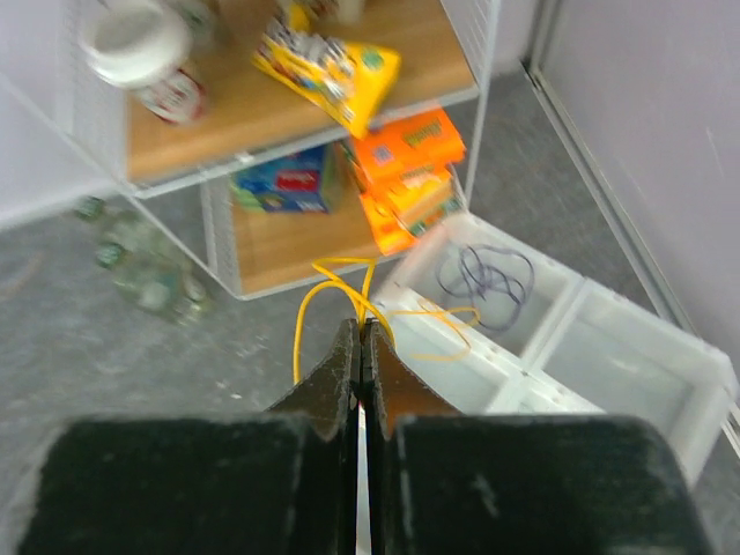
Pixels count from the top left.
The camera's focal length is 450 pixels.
Between the spot at (618, 272) and the spot at (421, 103), which is at greater depth? Answer in a sentence.
Answer:
I think the spot at (618, 272).
Can you tell how far the spot at (590, 296) is from the camera (centimetres)? Tell me briefly.
Answer:
45.8 cm or so.
What's the as-the-crow-flies distance from the spot at (520, 409) to the spot at (421, 103) (centimetres)? Tell me briefly.
Answer:
Just about 29.1 cm.
